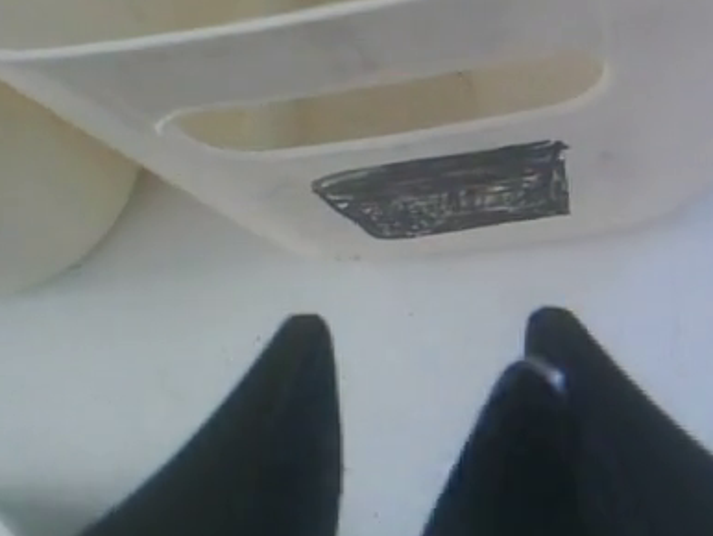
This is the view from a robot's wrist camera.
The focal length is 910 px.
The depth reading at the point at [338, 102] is 27.3 centimetres.
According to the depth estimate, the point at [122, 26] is 23.0 centimetres from the camera.
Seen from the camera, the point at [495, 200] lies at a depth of 19.9 centimetres.
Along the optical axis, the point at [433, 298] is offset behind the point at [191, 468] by 16.0 centimetres.
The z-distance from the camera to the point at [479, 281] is 24.8 centimetres.
